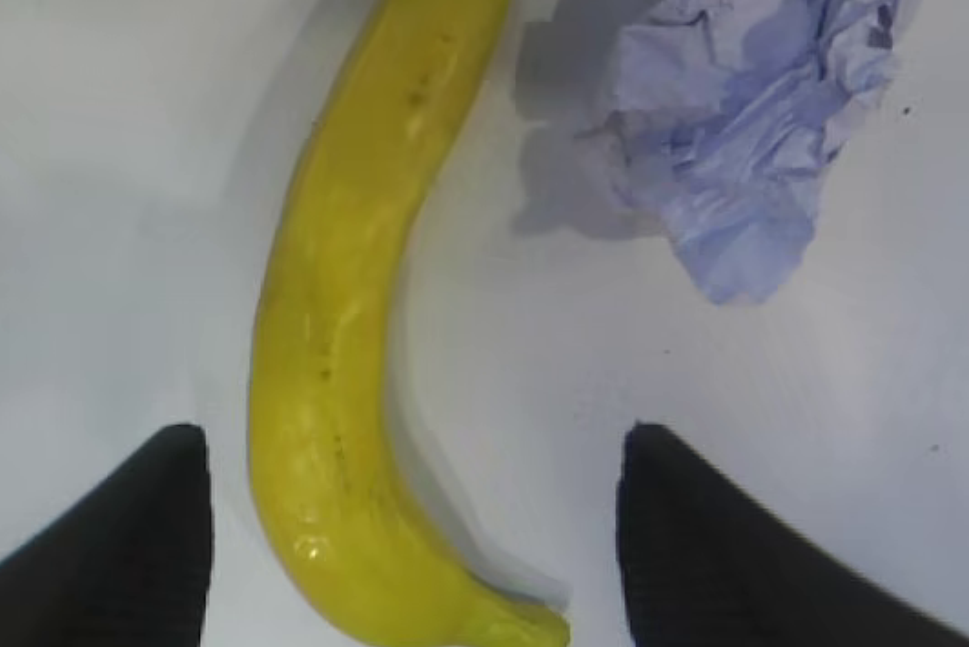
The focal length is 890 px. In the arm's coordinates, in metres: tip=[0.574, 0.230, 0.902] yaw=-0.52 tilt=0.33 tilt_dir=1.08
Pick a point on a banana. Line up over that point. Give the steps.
Banana: at (356, 544)
Spot straight below the gripper: (412, 352)
Gap right in the image ≈ -0.013 m
Gap up in the image ≈ -0.041 m
Image right, in the arm's axes = (cos(yaw), sin(yaw)) = (cos(-0.52), sin(-0.52)) = (0.868, -0.497)
Image up, in the arm's axes = (-sin(yaw), cos(yaw)) = (0.497, 0.868)
Move = gap right · image right + gap up · image up = -0.013 · (0.868, -0.497) + (-0.041) · (0.497, 0.868) = (-0.032, -0.029) m
Target = tip + move = (0.574, 0.230) + (-0.032, -0.029) = (0.542, 0.201) m
Distance to move = √((-0.032)² + (-0.029)²) = 0.043 m
Lined up already (within 0.02 m)? 0.043 ≥ 0.02, so no
